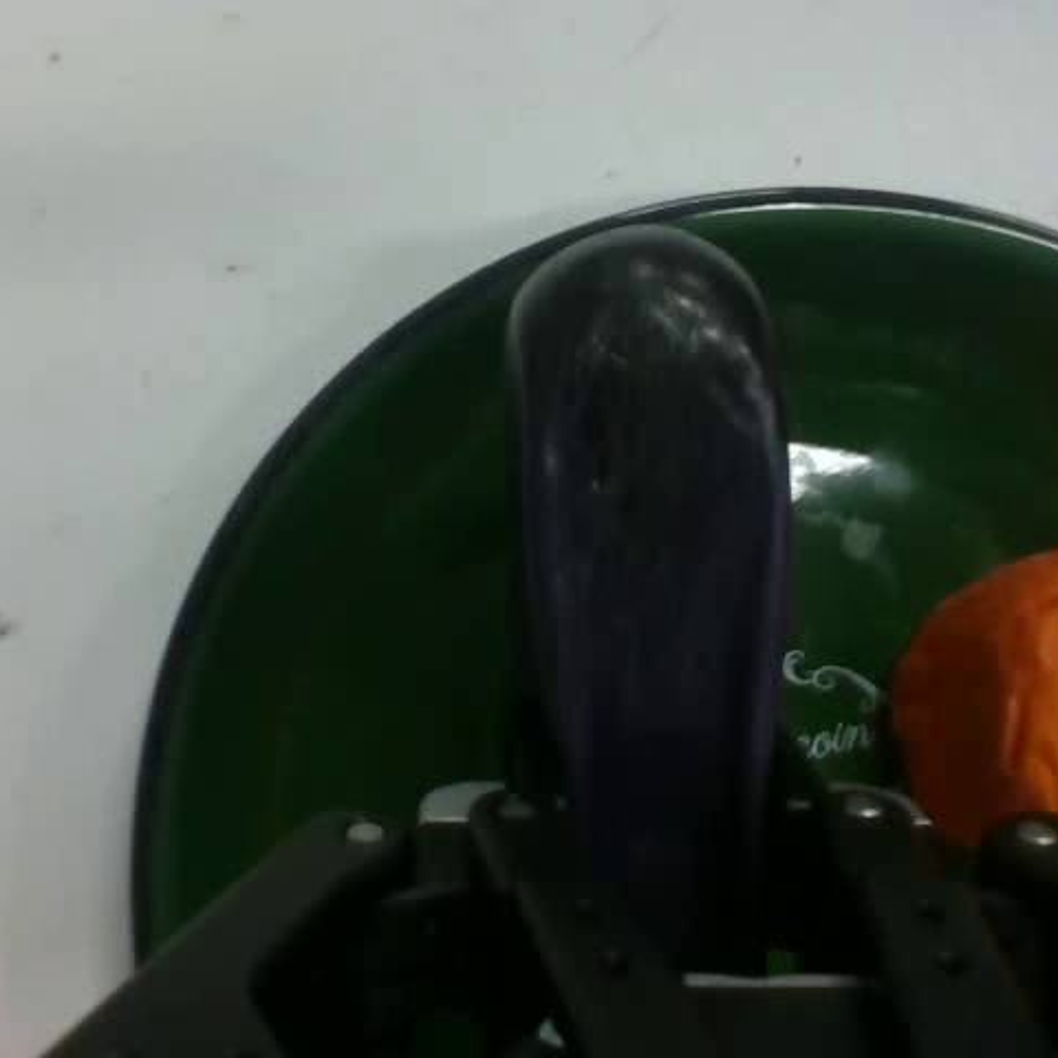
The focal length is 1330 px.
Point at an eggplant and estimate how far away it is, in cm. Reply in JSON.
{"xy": [657, 598], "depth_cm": 15.4}
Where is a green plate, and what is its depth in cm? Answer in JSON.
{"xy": [349, 642], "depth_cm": 24.4}
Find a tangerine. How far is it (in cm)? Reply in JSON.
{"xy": [1021, 695], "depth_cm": 19.9}
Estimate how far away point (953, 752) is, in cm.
21.5
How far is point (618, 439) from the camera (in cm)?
15.2
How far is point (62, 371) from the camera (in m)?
0.277
